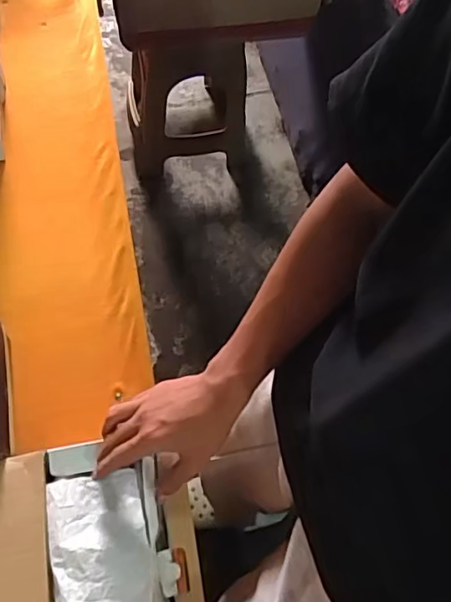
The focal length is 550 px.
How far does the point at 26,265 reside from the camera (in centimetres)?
80.6

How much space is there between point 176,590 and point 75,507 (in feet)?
0.422

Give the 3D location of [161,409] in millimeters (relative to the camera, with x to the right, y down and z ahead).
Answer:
(-66, 103, 570)

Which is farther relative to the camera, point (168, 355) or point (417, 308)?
point (168, 355)

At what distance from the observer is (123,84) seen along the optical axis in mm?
1827

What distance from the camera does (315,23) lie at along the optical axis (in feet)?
4.274

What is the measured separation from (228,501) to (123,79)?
4.564ft

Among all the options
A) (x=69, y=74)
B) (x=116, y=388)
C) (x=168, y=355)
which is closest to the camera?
(x=116, y=388)

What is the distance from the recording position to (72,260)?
812 millimetres

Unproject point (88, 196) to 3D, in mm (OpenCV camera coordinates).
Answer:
(-221, -173, 853)

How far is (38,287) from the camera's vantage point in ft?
2.576

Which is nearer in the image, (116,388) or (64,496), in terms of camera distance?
(64,496)

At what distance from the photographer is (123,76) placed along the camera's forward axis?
184.2 centimetres

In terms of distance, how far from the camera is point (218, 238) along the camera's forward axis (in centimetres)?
160.7

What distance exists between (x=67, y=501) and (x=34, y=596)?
8.7 centimetres

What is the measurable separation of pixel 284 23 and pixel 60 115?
0.674m

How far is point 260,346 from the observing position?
536 millimetres

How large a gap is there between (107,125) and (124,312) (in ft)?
1.082

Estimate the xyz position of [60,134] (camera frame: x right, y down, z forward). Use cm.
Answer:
(-28.6, -29.2, 90.0)

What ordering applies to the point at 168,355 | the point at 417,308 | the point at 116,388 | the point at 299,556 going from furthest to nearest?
the point at 168,355, the point at 116,388, the point at 299,556, the point at 417,308

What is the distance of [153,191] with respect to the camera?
1717mm

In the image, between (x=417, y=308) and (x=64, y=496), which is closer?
(x=417, y=308)

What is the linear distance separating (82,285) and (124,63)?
1.362m
